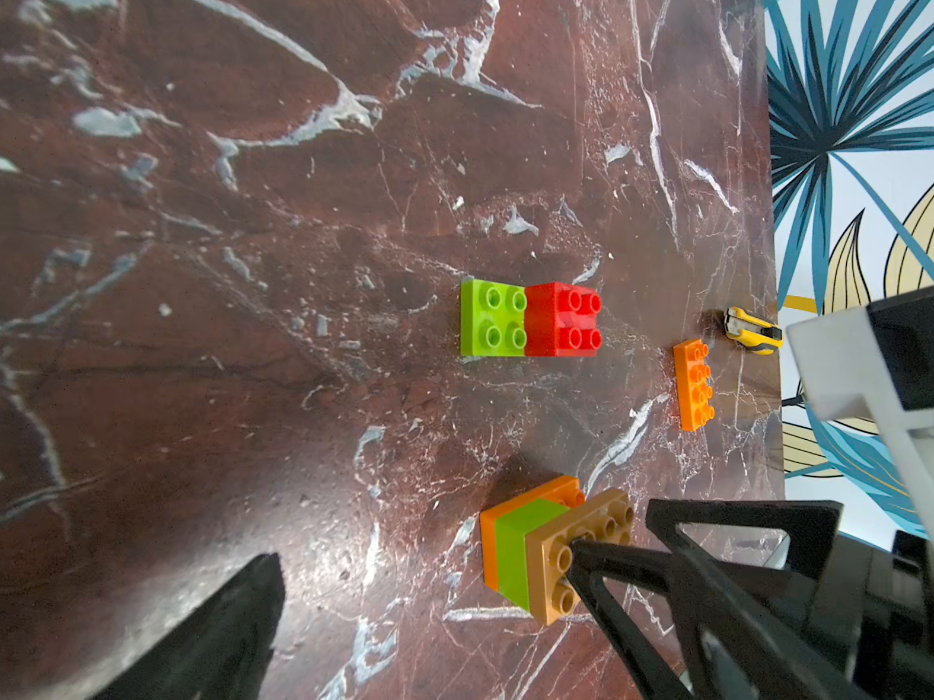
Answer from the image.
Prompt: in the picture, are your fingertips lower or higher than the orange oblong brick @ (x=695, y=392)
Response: The fingertips are lower in the picture.

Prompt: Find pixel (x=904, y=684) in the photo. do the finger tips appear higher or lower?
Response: The finger tips are higher in the photo.

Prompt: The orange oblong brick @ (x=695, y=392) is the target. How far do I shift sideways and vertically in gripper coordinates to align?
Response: You'd move 17.5 centimetres right and 8.6 centimetres down.

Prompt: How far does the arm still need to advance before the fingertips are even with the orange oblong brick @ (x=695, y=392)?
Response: Looks like 20.1 centimetres.

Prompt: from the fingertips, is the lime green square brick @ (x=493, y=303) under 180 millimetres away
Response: yes

